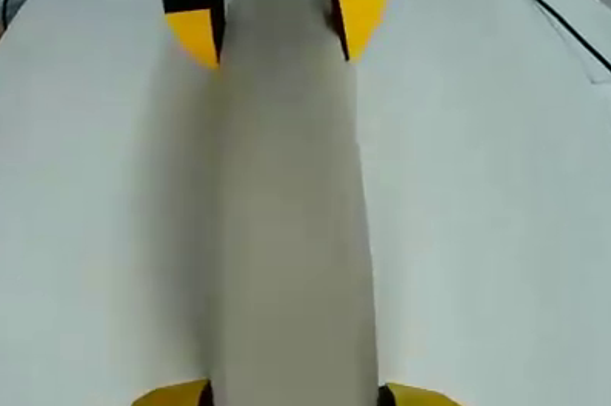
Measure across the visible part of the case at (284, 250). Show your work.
Real span: about 5.0 cm
Endpoints: (216, 254), (369, 247)
Span in the image = sqrt((369 - 216)^2 + (254 - 247)^2) = 153 px
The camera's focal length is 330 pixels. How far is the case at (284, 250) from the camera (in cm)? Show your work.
Depth = focal length * real span / span in the image = 330 * 5.0 / 153 = 10.8 cm
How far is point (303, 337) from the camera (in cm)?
9.6
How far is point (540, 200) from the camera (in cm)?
15.1
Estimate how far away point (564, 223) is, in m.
0.15
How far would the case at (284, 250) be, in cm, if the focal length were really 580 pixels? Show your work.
Depth = focal length * real span / span in the image = 580 * 5.0 / 153 = 19.0 cm
